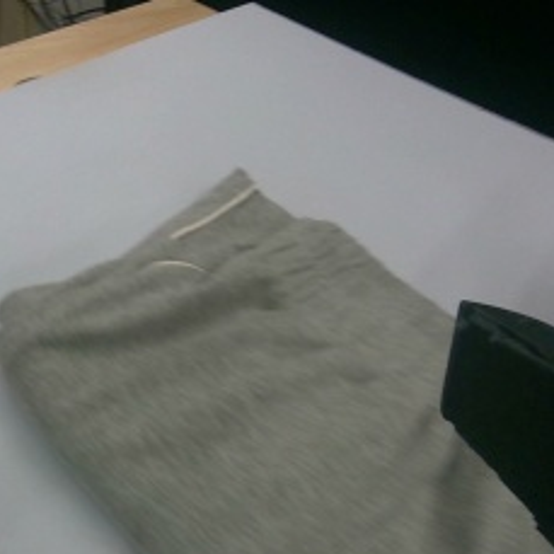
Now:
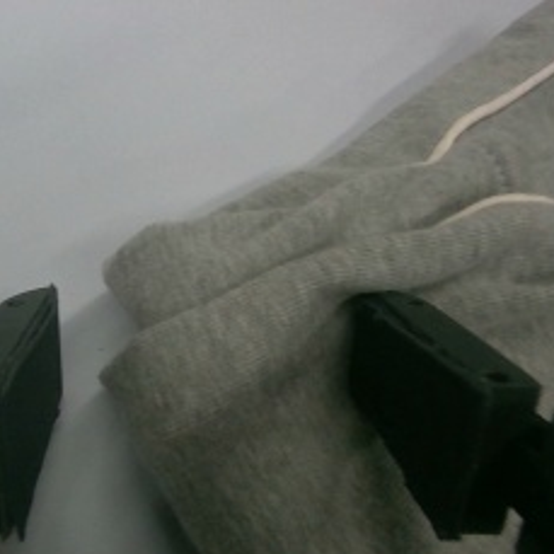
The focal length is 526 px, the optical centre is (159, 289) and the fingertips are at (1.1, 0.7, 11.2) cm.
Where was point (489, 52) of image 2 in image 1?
[203, 200]
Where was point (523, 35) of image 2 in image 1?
[219, 191]
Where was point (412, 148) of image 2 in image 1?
[156, 244]
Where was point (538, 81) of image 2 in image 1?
[221, 212]
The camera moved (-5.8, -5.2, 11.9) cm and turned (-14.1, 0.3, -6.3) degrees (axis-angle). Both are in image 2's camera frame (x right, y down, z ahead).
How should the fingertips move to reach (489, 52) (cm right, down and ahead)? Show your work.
Match in image 1: (203, 200)
Lens distortion: small
With the camera's turn undone = (203, 200) rotated by (14.1, -0.3, 6.3) degrees = (221, 64)
Disparity in x = 221 − 489 = -268 px
Pixels from centre = 221 − 159 = 62 px
Depth = (focal length × move right − pixels from centre × move ahead) ÷ disparity = (526 × (-5.8) − 62 × 11.9) ÷ (-268) = (-3050.8 − 737.8) ÷ (-268) = -3788.6 ÷ (-268) = 14.1 cm
Right of the camera ≈ 9.0 cm
Down from the camera ≈ -6.5 cm
Offset = (right, down, depth) − fingertips = (9.0, -6.5, 14.1) − (1.1, 0.7, 11.2) = (7.9, -7.2, 2.9) cm
Between the fingers? no
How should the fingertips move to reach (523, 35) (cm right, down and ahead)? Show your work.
Match in image 1: (219, 191)
Lens distortion: small
With the camera's turn undone = (219, 191) rotated by (14.1, -0.3, 6.3) degrees = (240, 56)
Disparity in x = 240 − 523 = -283 px
Pixels from centre = 240 − 159 = 81 px
Depth = (focal length × move right − pixels from centre × move ahead) ÷ disparity = (526 × (-5.8) − 81 × 11.9) ÷ (-283) = (-3050.8 − 963.9) ÷ (-283) = -4014.7 ÷ (-283) = 14.2 cm
Right of the camera ≈ 10.0 cm
Down from the camera ≈ -7.0 cm
Offset = (right, down, depth) − fingertips = (10.0, -7.0, 14.2) − (1.1, 0.7, 11.2) = (8.9, -7.7, 3.0) cm
Between the fingers? no
